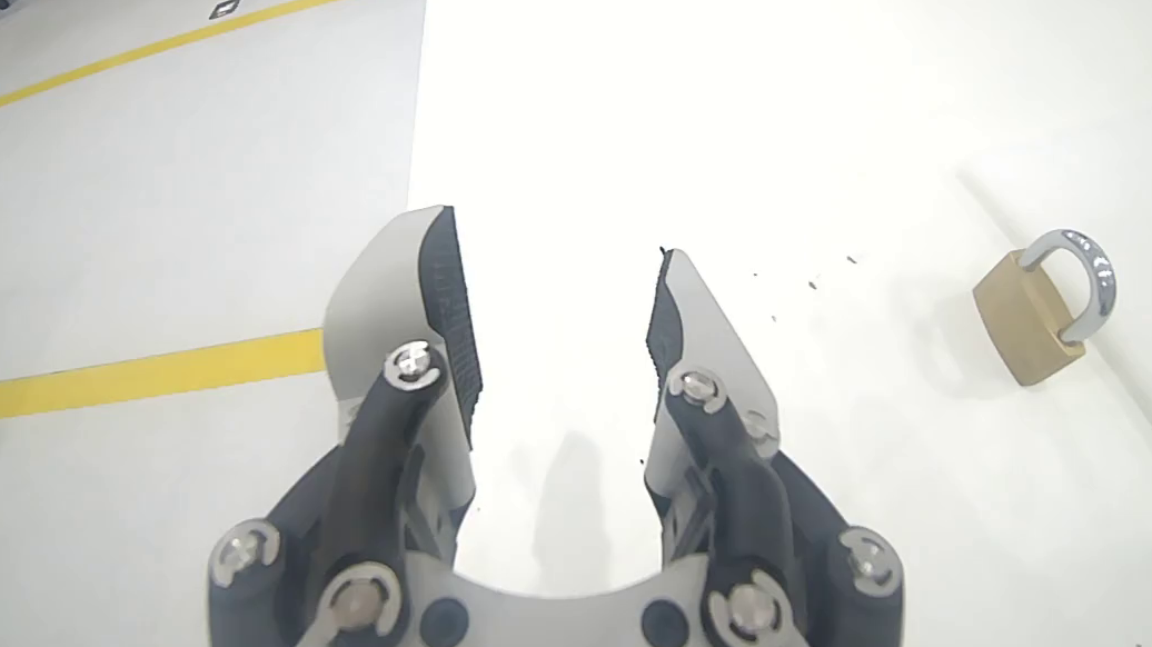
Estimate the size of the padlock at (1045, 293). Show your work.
True size ≈ 4.5 cm
Edges: (1019, 249), (1082, 354)
Size in pixels = √((1082 − 1019)² + (354 − 249)²) = 122 px
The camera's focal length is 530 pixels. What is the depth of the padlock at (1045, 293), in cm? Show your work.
Depth = focal length × true size ÷ size in pixels = 530 × 4.5 ÷ 122 = 19.5 cm
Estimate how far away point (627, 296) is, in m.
0.260
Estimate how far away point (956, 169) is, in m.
0.260
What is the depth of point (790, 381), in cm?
22.3
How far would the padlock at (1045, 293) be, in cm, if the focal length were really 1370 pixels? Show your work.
Depth = focal length × true size ÷ size in pixels = 1370 × 4.5 ÷ 122 = 50.5 cm
